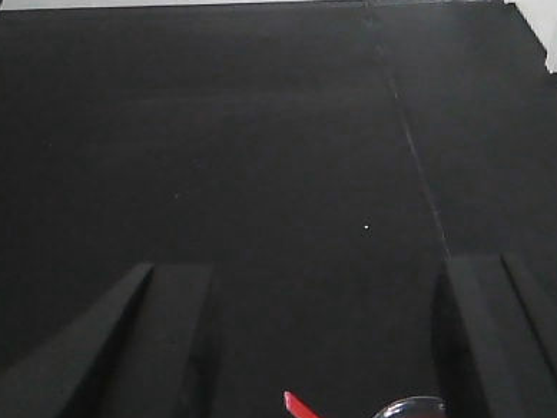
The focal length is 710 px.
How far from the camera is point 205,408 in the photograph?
0.10 meters

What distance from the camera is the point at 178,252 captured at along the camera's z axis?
47.2cm

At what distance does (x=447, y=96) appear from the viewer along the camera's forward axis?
1.934 feet

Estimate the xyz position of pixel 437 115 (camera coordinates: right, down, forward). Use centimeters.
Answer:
(13.1, -7.7, 57.1)

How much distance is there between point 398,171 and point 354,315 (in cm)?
13.7

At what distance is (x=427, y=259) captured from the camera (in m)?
0.46

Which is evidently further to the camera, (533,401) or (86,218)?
(86,218)

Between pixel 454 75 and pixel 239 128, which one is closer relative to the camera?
pixel 239 128

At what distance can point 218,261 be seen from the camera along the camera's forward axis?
1.525 ft

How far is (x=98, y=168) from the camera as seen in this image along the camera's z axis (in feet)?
1.76

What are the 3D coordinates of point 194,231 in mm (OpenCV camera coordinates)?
(-56, 14, 485)

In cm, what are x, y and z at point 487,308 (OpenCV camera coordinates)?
(3.1, 1.5, 10.6)

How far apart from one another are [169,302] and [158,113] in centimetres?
49.2

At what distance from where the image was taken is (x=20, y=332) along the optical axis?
431 millimetres

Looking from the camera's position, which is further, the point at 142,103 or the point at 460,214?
the point at 142,103

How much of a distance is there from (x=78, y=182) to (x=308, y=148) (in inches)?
6.70

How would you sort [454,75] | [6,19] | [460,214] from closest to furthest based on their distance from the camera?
1. [460,214]
2. [454,75]
3. [6,19]

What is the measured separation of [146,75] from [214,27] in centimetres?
9.8

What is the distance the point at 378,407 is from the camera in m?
0.39

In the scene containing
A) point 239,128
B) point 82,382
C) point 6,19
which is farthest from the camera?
point 6,19

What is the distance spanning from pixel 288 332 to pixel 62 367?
340mm

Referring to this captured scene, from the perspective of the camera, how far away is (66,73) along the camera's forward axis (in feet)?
2.08

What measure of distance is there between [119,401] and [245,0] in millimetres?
678
